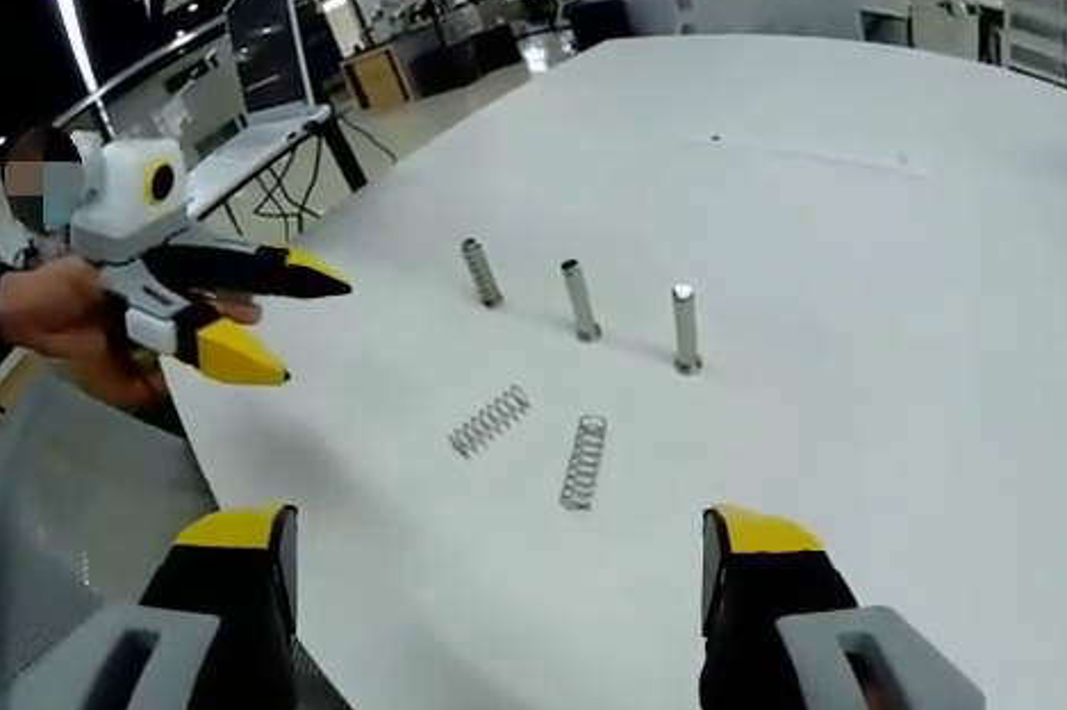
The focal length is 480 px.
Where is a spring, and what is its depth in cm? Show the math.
Pixel: (508, 408)
Edges: (455, 449), (525, 394)
Size in pixels = sqrt((525 - 455)^2 + (449 - 394)^2) = 89 px
Physical size: about 5.5 cm
Depth = focal length * physical size / size in pixels = 480 * 5.5 / 89 = 29.7 cm
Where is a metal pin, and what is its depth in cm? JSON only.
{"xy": [590, 331], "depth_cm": 31.4}
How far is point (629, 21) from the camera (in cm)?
377.6
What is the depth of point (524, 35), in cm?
495.4
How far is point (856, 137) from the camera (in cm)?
39.9
